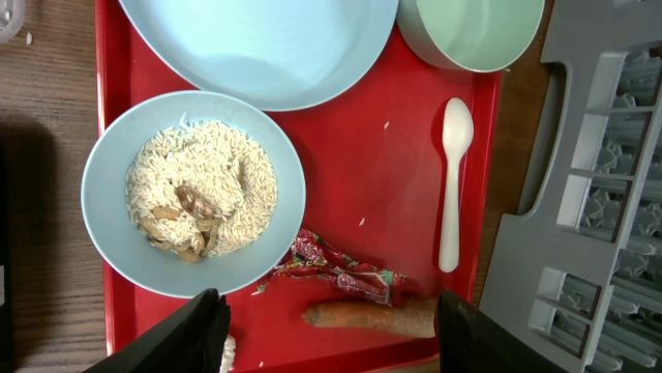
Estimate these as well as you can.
How far forward of the tool tip is the small pale blue-white bowl near <152, 268>, along the tool axis?
=> roughly 87 millimetres
Given the gripper's current pointing direction, how far ahead of the fingertips is the candy wrapper near <313, 260>?
=> roughly 142 millimetres
How far must I push the gripper forward so the fingertips line up with the white spoon near <458, 123>?
=> roughly 217 millimetres
is the gripper right of the small pale blue-white bowl near <152, 268>
=> yes
Please check if the fingers are aligned to the candy wrapper near <313, 260> within 47 millimetres.
=> no
Estimate how far the white spoon near <458, 123> sits to the left or right of the gripper tips.
=> right 112 millimetres
